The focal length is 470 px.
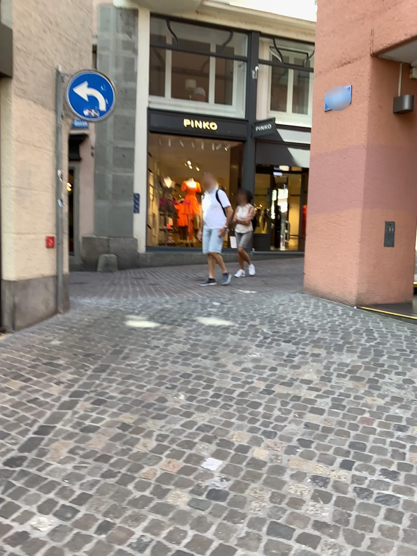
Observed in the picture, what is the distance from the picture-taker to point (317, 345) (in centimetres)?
411

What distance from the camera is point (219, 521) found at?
1.97m

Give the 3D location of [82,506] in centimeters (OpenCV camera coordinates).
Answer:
(-57, 103, 210)

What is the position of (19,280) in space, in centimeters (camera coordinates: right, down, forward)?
(-191, 4, 470)

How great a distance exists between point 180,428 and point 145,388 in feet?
2.05

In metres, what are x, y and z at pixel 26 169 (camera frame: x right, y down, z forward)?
(-1.88, -1.10, 4.79)

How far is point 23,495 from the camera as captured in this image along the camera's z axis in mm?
2188

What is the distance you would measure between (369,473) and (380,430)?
442 millimetres

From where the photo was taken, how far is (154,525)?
1.96 m

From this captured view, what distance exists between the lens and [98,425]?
2.79 meters

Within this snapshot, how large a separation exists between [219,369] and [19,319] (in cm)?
229

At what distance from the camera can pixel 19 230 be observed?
467 cm

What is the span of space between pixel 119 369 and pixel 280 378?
1247mm

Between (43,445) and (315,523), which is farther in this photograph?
(43,445)

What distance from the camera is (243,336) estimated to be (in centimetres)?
439

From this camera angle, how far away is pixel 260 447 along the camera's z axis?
99.1 inches

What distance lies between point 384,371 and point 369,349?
1.59 ft

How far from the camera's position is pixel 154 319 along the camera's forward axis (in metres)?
4.96

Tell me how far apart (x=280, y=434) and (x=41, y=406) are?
1556 millimetres
